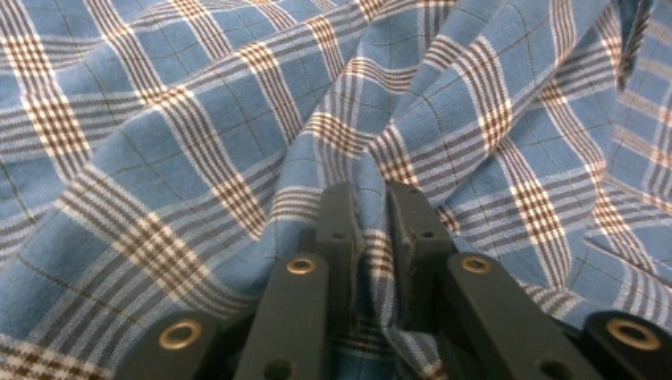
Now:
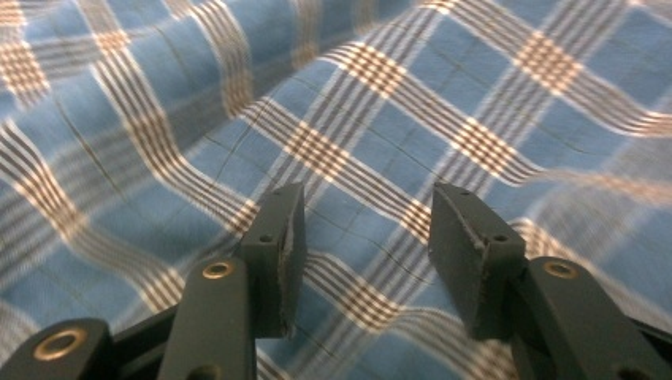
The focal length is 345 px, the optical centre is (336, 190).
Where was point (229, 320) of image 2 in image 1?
on the gripper
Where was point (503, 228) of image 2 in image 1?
on the gripper
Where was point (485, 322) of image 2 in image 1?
on the gripper
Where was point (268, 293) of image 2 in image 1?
on the gripper
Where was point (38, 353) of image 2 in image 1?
on the gripper
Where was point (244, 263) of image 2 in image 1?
on the gripper
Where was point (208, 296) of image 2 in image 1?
on the gripper
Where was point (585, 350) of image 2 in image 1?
on the gripper
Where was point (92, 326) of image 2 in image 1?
on the gripper
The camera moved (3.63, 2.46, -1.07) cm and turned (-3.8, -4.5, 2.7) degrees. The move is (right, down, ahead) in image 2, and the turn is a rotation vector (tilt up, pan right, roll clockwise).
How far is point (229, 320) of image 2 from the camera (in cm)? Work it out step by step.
In image 1: it moves with the camera, so can't triangulate
Estimated depth: about 5.7 cm
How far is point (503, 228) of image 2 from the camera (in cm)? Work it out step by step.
In image 1: it moves with the camera, so can't triangulate
Estimated depth: about 7.6 cm
